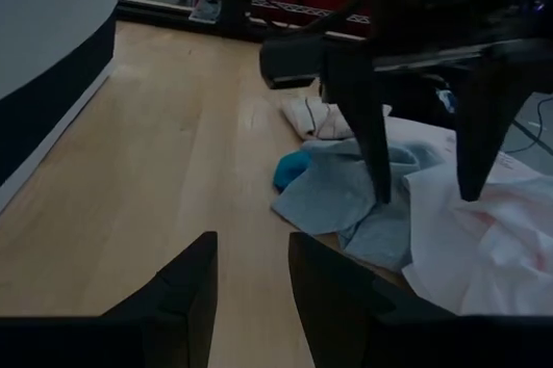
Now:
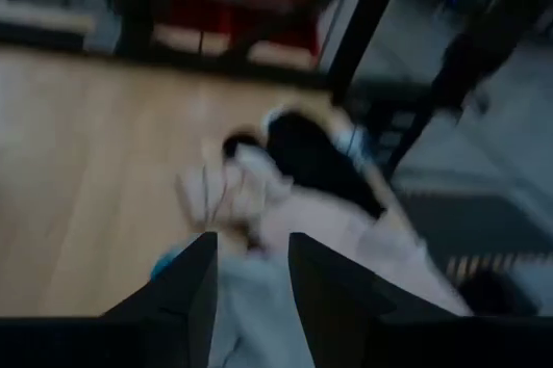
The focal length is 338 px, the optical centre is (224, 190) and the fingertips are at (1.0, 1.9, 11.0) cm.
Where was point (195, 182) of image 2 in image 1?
[299, 107]
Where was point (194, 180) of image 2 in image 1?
[298, 106]
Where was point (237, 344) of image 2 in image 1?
[374, 207]
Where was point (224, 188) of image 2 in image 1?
[328, 112]
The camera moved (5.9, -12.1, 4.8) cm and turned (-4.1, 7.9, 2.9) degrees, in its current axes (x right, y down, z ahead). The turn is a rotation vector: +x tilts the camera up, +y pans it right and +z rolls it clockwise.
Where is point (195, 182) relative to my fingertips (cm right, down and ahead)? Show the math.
Match in image 1: (299, 107)
Lens distortion: small
Corrected for the turn = (299, 107) rotated by (4.1, -7.9, -2.9) degrees = (247, 80)
Parallax in y = 80 - 182 = -102 px
Pixels from centre = 80 - 190 = -110 px
Depth = (focal length * move down - pixels from centre * move ahead) / parallax = (338 * (-12.1) - (-110) * 4.8) / (-102) = (-4089.8 - (-528)) / (-102) = -3561.8 / (-102) = 34.9 cm
Right of the camera = (x - centre x) * depth / focal length = (195 - 224) * 34.9 / 338 = -3.0 cm
Down from the camera = (y - centre y) * depth / focal length = (182 - 190) * 34.9 / 338 = -0.8 cm
Offset = (right, down, depth) - fingertips = (-3.0, -0.8, 34.9) - (1.0, 1.9, 11.0) = (-4.0, -2.7, 23.9) cm
Between the fingers? no
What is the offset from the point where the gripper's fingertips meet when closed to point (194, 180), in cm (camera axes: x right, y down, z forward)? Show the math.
Match in image 1: (298, 106)
Lens distortion: small
Corrected for the turn = (298, 106) rotated by (4.1, -7.9, -2.9) degrees = (246, 79)
Parallax in y = 79 - 180 = -101 px
Pixels from centre = 79 - 190 = -111 px
Depth = (focal length * move down - pixels from centre * move ahead) / parallax = (338 * (-12.1) - (-111) * 4.8) / (-101) = (-4089.8 - (-532.8)) / (-101) = -3557 / (-101) = 35.2 cm
Right of the camera = (x - centre x) * depth / focal length = (194 - 224) * 35.2 / 338 = -3.1 cm
Down from the camera = (y - centre y) * depth / focal length = (180 - 190) * 35.2 / 338 = -1.0 cm
Offset = (right, down, depth) - fingertips = (-3.1, -1.0, 35.2) - (1.0, 1.9, 11.0) = (-4.1, -2.9, 24.2) cm
Between the fingers? no
